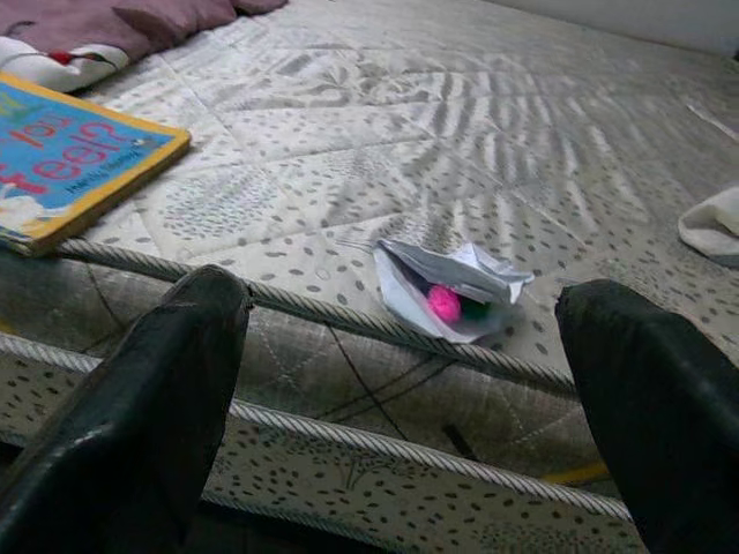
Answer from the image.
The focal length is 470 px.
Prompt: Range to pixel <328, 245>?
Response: ~12.4 inches

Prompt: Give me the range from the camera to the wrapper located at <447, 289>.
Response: ~10.4 inches

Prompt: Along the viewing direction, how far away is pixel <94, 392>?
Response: ~2.3 inches

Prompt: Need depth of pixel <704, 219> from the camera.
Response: ~15.5 inches

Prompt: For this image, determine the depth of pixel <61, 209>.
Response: ~11.0 inches

